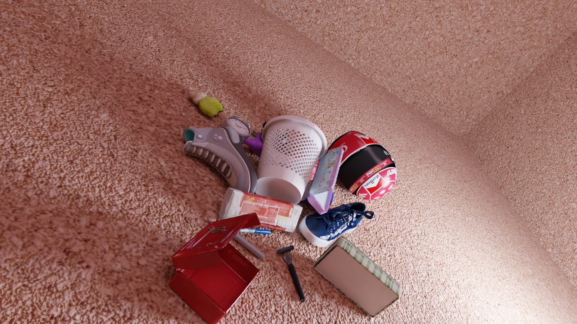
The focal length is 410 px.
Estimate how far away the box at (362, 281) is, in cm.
105.1
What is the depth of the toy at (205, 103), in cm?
132.4
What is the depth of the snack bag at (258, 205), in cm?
104.9
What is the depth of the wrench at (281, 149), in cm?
134.7
